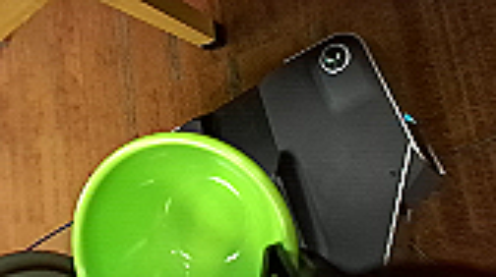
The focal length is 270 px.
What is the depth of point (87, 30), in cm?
144.8
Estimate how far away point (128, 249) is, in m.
0.155
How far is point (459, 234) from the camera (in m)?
0.620
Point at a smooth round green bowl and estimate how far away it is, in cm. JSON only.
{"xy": [181, 216], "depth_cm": 16.7}
